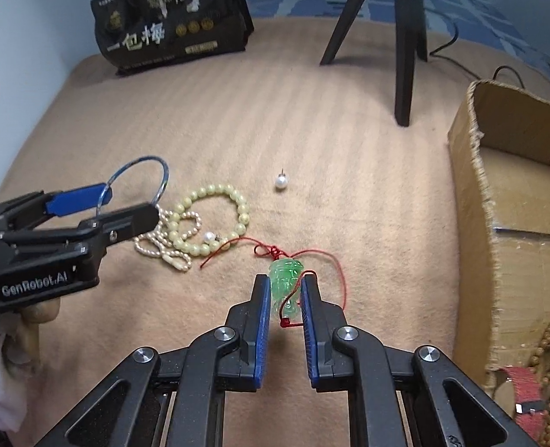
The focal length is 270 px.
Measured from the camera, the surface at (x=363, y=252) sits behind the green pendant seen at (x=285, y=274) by 3 cm.
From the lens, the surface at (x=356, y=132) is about 20 cm away.
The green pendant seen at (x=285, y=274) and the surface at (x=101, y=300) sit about 16 cm from each other.
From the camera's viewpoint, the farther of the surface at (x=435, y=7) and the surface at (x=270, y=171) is the surface at (x=435, y=7).
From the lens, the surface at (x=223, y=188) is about 19 cm away.
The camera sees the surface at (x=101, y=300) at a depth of 17 cm.
